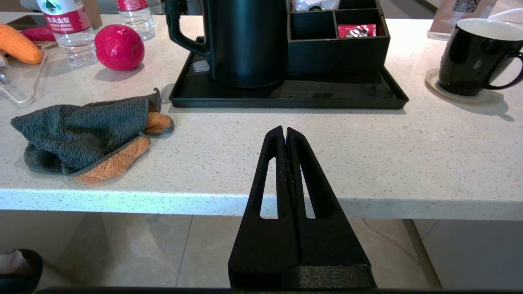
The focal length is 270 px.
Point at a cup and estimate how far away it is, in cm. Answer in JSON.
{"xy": [485, 42], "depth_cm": 37.1}
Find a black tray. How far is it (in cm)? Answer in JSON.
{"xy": [362, 90], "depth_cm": 44.2}
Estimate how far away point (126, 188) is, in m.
0.298
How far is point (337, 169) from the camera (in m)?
0.320
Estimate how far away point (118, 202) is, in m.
0.303
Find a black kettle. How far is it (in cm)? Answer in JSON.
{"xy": [244, 47], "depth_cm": 39.7}
